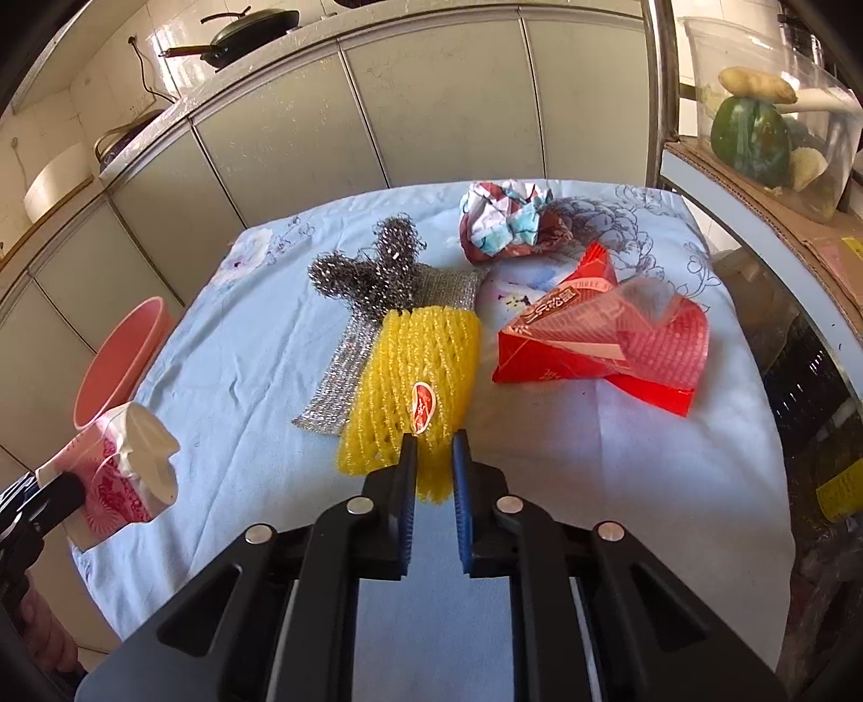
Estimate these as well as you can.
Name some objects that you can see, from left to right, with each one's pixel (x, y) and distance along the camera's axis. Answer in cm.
silver mesh cloth: [327, 412]; 16.6 cm
crumpled wrapper: [512, 218]; 18.5 cm
red plastic snack wrapper: [649, 341]; 11.4 cm

